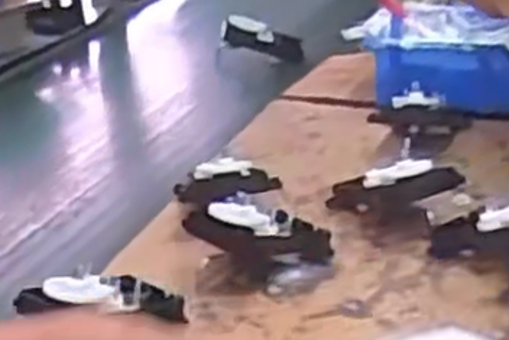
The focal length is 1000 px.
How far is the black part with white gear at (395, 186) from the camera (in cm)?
78.3
